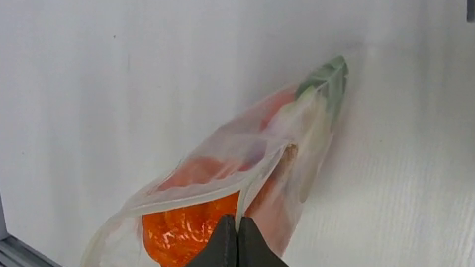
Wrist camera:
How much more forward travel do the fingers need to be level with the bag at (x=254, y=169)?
Along the tool axis, the bag at (x=254, y=169) sits beyond the tool tip by 3.1 cm.
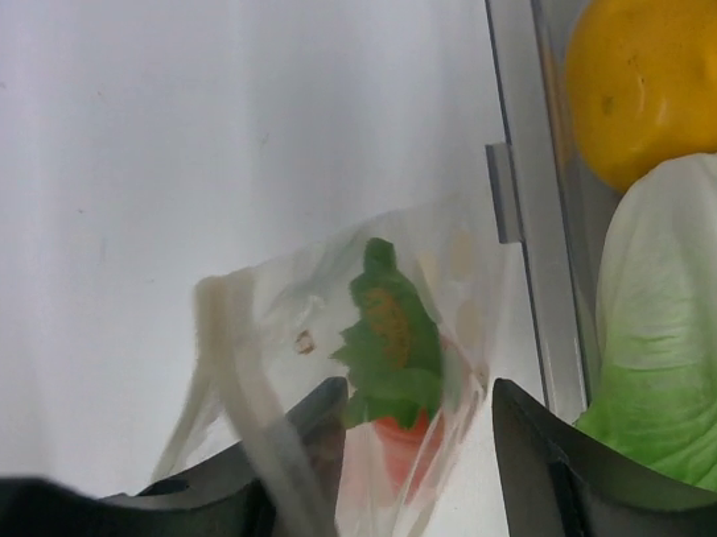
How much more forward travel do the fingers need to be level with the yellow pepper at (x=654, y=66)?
Along the tool axis, the yellow pepper at (x=654, y=66) sits beyond the tool tip by 10.0 cm.
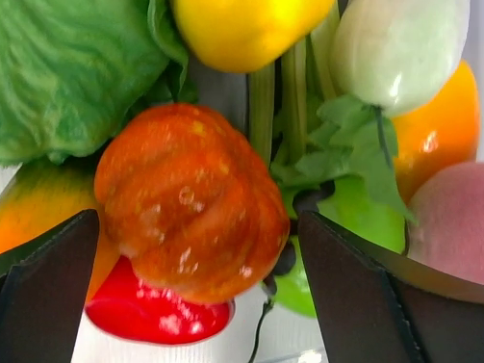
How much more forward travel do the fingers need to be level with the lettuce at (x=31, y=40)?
Along the tool axis, the lettuce at (x=31, y=40) sits beyond the tool tip by 3.6 cm.
